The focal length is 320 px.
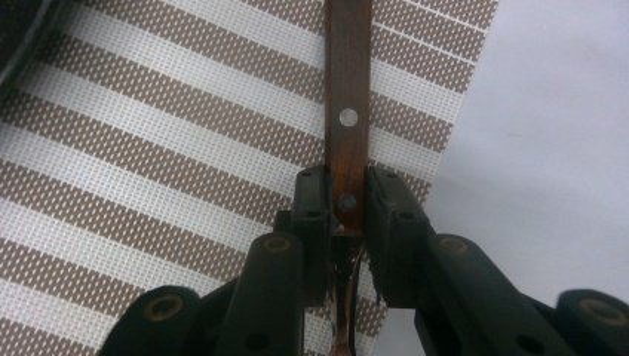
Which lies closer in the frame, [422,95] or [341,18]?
[341,18]

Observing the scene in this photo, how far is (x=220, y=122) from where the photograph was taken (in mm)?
108

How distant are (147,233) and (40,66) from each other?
0.211 feet

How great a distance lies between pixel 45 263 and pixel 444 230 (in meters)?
0.132

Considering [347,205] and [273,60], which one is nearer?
[347,205]

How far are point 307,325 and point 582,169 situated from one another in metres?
0.114

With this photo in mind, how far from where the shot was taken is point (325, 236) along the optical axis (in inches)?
2.81

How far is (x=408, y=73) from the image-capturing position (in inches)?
4.50

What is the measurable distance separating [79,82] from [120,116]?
0.017m

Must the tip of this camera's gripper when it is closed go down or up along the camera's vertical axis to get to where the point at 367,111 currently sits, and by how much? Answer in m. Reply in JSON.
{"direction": "up", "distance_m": 0.025}

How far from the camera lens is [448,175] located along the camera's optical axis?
114 millimetres

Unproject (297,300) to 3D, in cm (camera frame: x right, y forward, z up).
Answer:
(-0.3, 5.3, -2.0)

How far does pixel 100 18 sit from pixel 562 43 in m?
0.165

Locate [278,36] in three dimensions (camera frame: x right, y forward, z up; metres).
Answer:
(-0.012, 0.111, 0.049)

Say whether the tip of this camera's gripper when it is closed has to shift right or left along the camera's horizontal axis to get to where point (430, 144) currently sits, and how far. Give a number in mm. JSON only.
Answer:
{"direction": "right", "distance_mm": 33}

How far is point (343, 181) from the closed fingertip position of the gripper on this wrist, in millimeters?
23

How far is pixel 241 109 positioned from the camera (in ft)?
0.357

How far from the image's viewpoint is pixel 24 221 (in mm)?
102

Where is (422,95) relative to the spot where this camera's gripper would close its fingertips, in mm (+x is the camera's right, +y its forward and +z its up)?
(30, 2, 36)

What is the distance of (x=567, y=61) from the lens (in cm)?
12.0

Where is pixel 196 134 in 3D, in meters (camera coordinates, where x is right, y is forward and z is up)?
(-0.039, 0.107, 0.014)

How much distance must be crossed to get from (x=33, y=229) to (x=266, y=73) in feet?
0.296

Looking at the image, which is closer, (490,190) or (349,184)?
(349,184)

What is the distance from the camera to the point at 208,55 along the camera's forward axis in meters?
0.109

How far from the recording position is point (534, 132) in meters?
0.118
